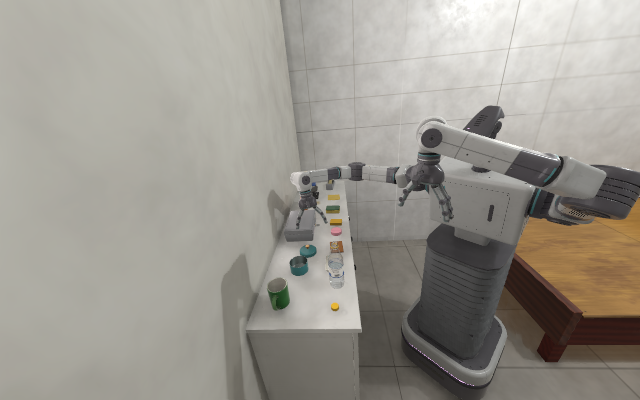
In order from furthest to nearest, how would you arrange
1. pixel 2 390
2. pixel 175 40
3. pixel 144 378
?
pixel 175 40, pixel 144 378, pixel 2 390

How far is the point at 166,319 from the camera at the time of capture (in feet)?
1.56

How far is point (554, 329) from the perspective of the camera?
128.5 centimetres

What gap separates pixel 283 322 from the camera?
2.777 feet

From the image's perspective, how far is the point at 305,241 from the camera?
130.8cm

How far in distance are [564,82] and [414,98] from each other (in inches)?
46.43

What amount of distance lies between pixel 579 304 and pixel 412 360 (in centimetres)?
94.3

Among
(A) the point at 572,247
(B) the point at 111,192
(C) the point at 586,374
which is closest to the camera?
(B) the point at 111,192

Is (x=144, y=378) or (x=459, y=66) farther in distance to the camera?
(x=459, y=66)

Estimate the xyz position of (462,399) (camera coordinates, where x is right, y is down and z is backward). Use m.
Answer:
(0.767, 1.074, -1.233)

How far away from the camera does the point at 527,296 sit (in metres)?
1.46

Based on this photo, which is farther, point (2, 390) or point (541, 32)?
point (541, 32)

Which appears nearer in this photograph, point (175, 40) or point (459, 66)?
point (175, 40)

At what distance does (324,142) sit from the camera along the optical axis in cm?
216.5

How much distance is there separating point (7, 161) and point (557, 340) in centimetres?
211.8

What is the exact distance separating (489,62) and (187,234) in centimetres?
241.3

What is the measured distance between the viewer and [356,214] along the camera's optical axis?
2.47 meters

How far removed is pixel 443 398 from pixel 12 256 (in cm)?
174.2

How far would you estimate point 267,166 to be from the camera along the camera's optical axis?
3.979 ft

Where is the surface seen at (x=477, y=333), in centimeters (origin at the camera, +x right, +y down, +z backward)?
(75.2, 63.8, -109.5)

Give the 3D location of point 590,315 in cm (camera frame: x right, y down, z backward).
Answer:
(138.4, 59.1, -117.3)

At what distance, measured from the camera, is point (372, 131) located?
6.889 ft

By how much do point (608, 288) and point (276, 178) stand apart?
201.1 centimetres
